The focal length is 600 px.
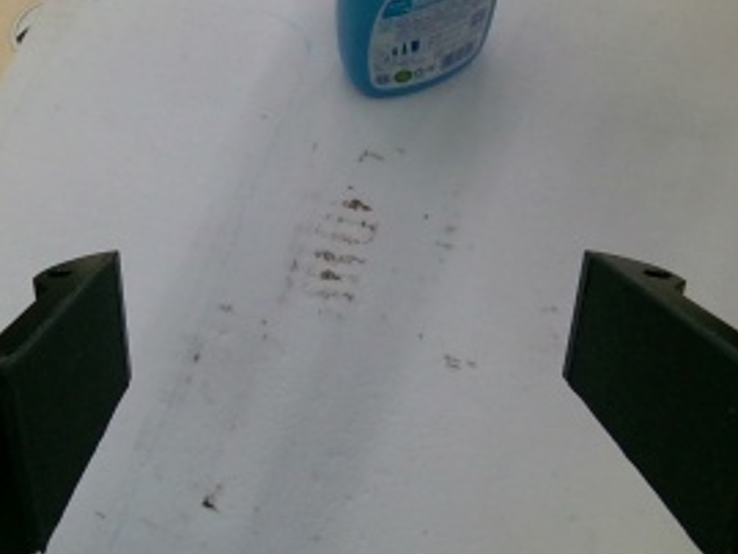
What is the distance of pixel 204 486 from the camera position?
0.981 feet

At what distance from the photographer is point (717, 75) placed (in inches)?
14.75

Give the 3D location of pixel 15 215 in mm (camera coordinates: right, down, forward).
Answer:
(-222, -39, 349)

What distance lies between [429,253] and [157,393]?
16.8 centimetres

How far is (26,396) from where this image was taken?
0.07 meters

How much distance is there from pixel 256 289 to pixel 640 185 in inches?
8.78

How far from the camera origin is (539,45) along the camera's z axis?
383 millimetres

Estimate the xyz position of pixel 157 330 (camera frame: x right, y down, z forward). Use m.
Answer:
(-0.119, 0.030, 0.325)

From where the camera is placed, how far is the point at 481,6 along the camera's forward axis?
332 millimetres

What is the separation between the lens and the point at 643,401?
95 millimetres

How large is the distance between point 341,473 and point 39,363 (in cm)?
25.0

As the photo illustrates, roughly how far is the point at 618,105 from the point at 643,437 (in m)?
0.32

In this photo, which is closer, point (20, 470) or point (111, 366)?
point (20, 470)

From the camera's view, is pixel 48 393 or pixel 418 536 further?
pixel 418 536

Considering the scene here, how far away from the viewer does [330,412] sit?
311mm

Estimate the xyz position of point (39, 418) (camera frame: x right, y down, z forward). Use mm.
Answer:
(-41, 18, 69)

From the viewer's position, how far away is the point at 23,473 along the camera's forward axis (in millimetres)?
66

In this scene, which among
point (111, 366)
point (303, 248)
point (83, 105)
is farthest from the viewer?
point (83, 105)

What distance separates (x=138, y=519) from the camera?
29.3cm

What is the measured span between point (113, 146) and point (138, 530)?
0.752 ft

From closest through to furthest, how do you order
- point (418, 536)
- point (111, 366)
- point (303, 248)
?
1. point (111, 366)
2. point (418, 536)
3. point (303, 248)

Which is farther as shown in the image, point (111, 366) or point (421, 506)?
point (421, 506)

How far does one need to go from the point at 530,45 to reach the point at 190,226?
0.24 m
